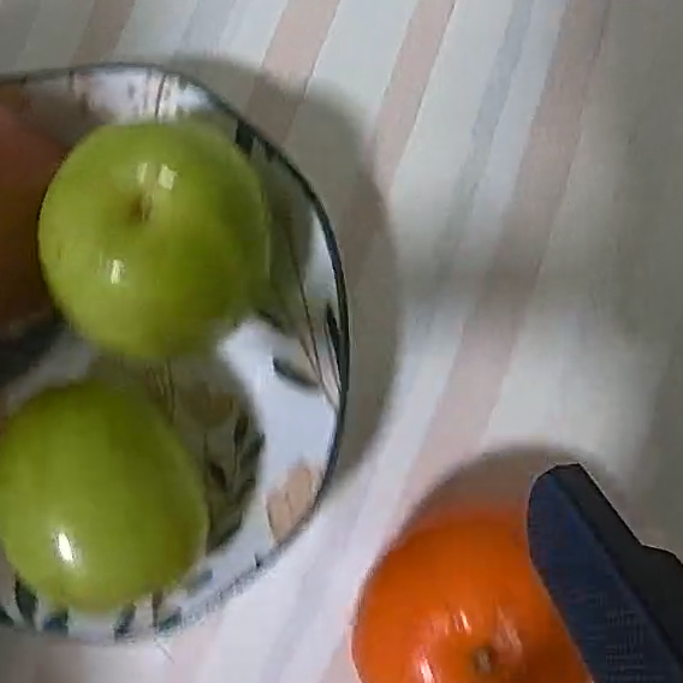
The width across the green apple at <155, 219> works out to five centimetres.
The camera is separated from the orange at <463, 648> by fifteen centimetres.
